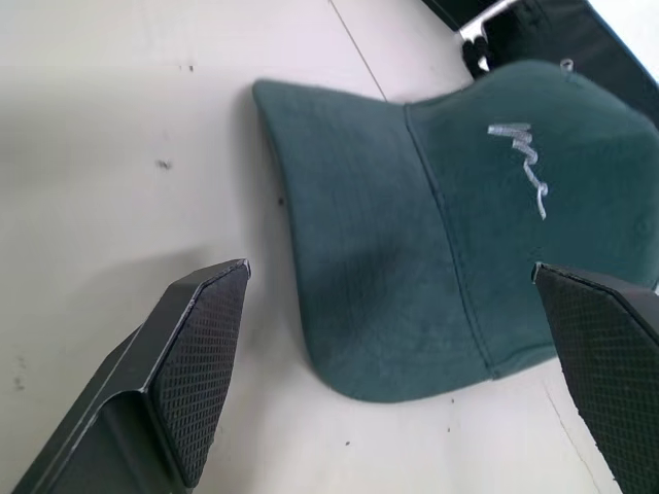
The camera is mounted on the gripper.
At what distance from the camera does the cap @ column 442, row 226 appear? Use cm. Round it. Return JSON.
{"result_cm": 19}
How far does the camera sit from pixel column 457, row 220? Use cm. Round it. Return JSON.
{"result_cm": 19}
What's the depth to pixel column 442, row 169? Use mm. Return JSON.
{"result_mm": 191}
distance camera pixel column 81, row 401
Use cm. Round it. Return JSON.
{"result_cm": 6}
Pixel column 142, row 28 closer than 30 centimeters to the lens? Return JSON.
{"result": true}
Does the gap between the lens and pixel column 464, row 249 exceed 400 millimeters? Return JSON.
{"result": false}
